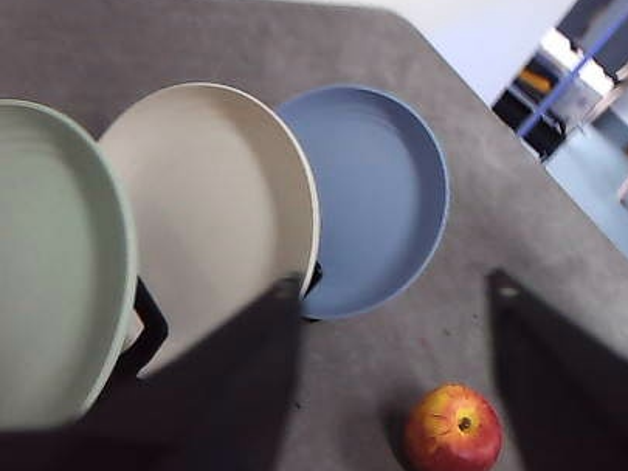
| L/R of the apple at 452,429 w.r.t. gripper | right |
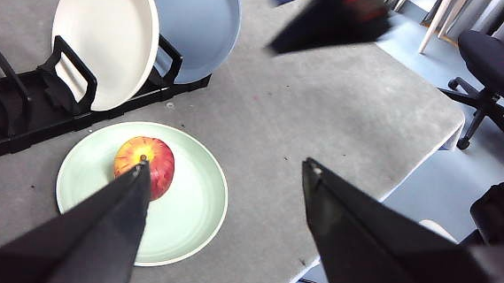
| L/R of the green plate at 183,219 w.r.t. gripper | left |
